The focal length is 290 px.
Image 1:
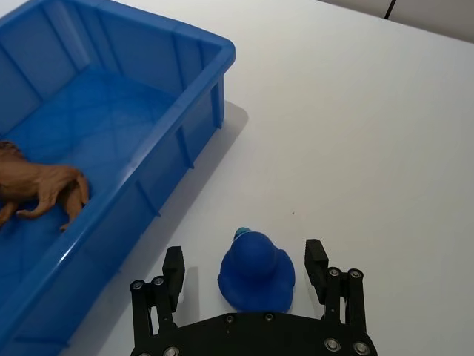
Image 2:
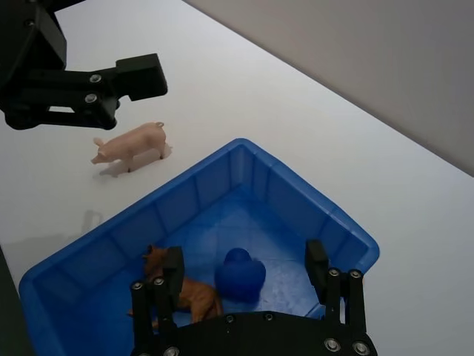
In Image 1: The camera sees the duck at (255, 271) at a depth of 15.8 cm.
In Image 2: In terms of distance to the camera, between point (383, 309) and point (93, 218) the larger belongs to point (93, 218).
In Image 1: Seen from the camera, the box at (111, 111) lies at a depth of 26.6 cm.
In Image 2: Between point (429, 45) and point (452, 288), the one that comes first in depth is point (452, 288).
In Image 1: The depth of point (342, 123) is 26.7 cm.
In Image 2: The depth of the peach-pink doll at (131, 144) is 35.4 cm.
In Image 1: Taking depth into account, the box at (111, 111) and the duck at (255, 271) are 19.9 cm apart.
